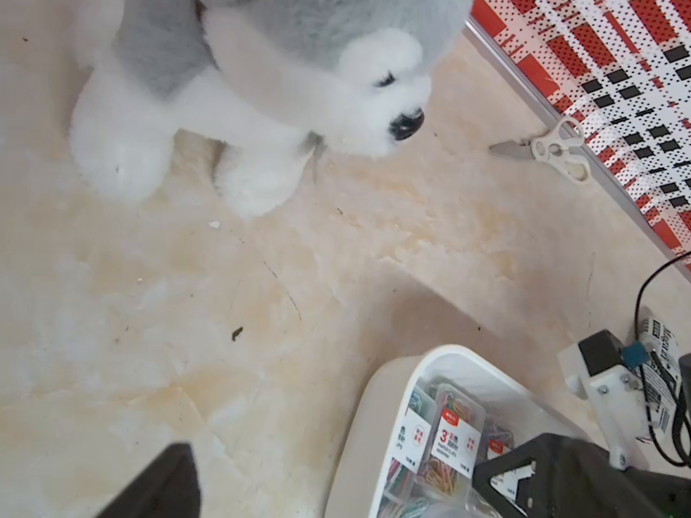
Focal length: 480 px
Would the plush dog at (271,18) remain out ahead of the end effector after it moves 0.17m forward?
no
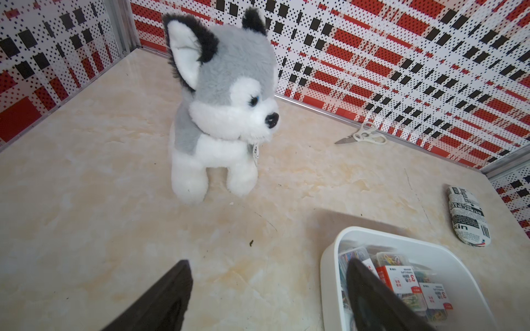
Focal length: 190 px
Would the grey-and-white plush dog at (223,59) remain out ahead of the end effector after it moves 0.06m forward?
yes
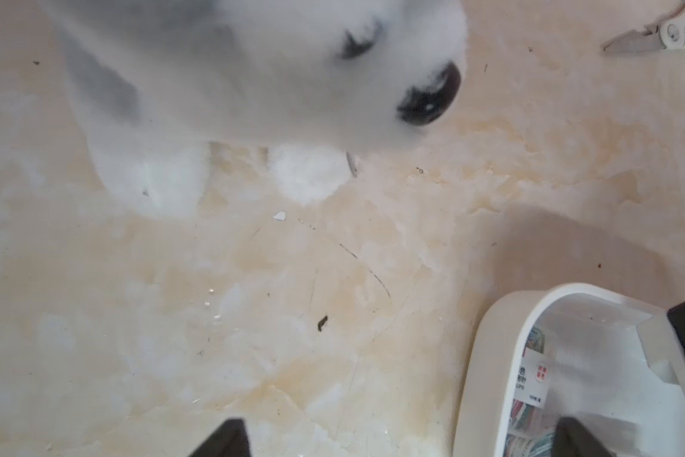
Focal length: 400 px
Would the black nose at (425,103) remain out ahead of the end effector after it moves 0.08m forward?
no
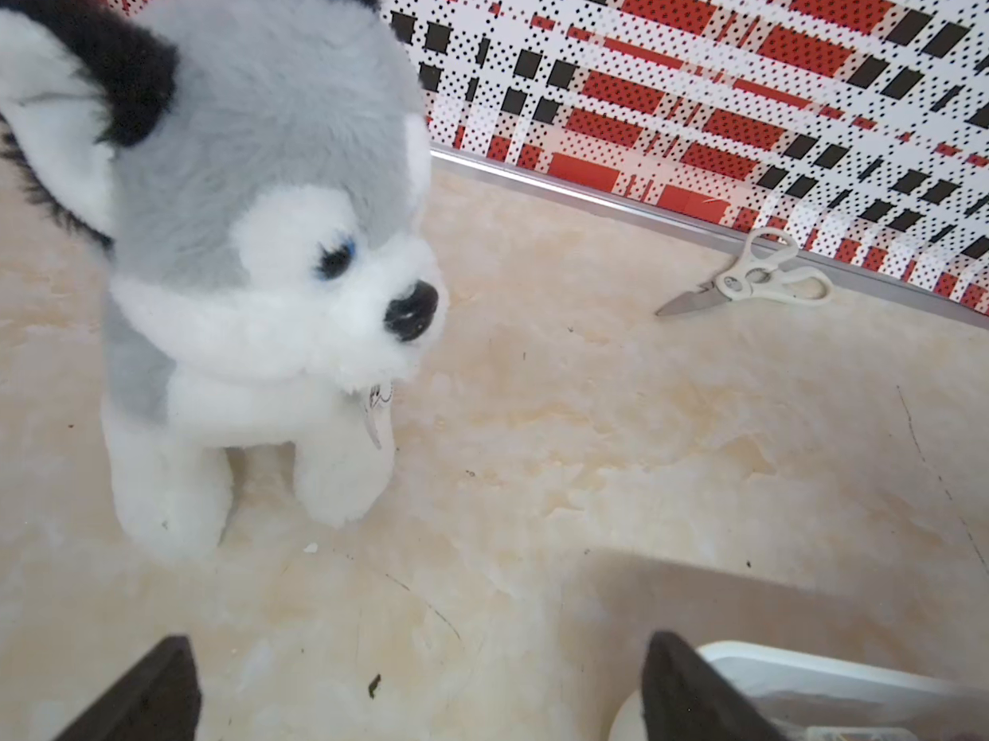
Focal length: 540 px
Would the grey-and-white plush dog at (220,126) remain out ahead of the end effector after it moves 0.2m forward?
no
